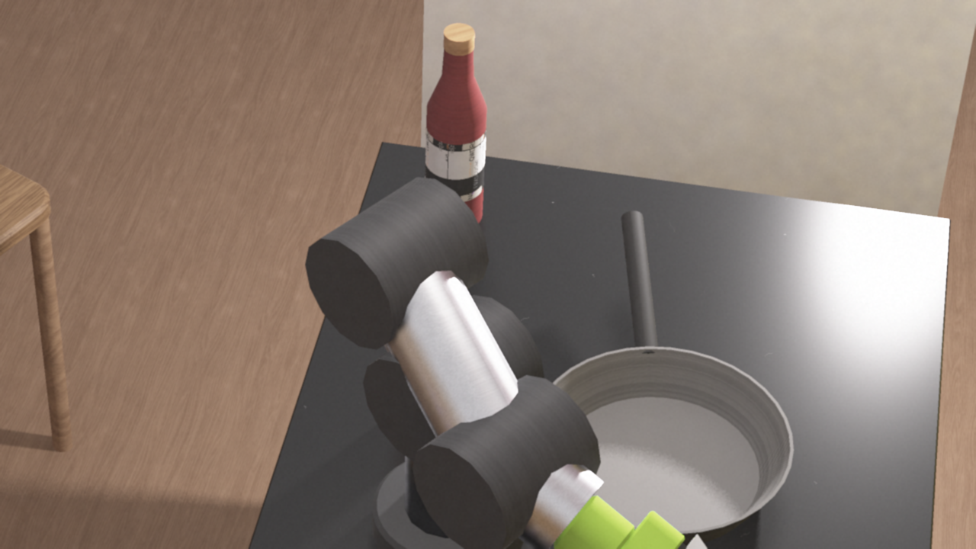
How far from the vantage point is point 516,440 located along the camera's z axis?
204.0 centimetres

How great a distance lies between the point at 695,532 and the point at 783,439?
0.502ft

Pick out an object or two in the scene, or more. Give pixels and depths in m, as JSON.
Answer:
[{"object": "bottle", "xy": [457, 122], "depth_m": 2.508}]

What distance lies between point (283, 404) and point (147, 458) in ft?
0.718

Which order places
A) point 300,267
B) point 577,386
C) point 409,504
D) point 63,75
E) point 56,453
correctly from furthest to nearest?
point 63,75, point 300,267, point 56,453, point 577,386, point 409,504

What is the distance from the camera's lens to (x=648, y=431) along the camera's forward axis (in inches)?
94.18

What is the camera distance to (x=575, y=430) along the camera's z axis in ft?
6.779

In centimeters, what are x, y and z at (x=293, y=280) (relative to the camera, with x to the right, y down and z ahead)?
(-29.8, 0.9, 391.1)

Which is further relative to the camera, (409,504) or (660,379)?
(660,379)

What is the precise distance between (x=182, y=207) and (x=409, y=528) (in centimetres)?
185.8

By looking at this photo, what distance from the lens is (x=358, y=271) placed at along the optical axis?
2.084 metres

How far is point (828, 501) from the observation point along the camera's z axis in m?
2.339

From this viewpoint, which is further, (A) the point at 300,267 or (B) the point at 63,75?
(B) the point at 63,75

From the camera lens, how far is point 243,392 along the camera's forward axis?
12.222 feet

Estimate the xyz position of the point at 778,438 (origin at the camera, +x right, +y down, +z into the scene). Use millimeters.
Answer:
(269, 151, 2350)

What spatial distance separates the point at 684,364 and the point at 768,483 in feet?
0.517

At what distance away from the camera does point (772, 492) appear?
2.288m

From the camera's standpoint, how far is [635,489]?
7.666 ft
